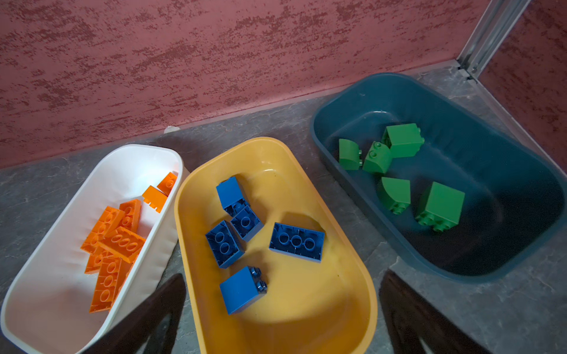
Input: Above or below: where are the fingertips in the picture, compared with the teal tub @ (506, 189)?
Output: below
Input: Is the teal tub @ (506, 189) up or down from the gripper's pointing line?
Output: down
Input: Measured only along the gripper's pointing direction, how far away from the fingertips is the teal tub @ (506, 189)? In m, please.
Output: 0.131 m
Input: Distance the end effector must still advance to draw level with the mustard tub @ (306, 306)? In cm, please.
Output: 7.8 cm
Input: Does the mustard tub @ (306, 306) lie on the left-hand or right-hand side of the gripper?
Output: right
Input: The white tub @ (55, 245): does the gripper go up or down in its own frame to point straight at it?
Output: down
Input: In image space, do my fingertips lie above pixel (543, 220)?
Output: no
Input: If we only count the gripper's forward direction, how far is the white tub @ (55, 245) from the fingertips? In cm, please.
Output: 14.5 cm
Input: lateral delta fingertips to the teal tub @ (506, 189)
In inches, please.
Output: 10.3 in right
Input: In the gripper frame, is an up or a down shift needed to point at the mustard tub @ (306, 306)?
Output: down
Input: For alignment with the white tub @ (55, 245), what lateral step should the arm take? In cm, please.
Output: 30.9 cm left
